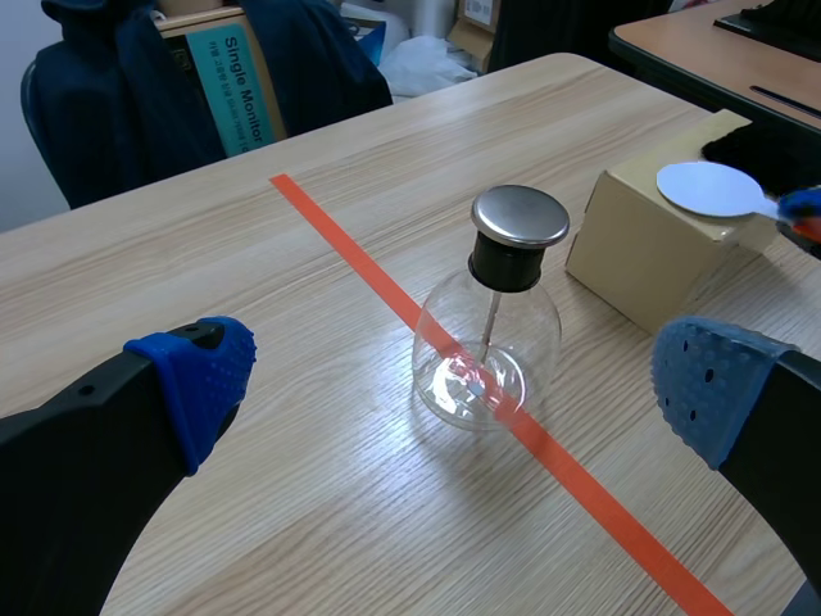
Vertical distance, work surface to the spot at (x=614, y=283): 2.0 cm
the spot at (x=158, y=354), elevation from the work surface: 24.1 cm
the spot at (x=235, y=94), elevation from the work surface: 3.1 cm
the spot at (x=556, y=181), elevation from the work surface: 0.0 cm
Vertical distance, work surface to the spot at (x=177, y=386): 23.4 cm
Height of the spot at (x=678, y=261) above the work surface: 7.0 cm
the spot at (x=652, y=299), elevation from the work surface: 2.9 cm
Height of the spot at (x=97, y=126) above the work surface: 2.7 cm
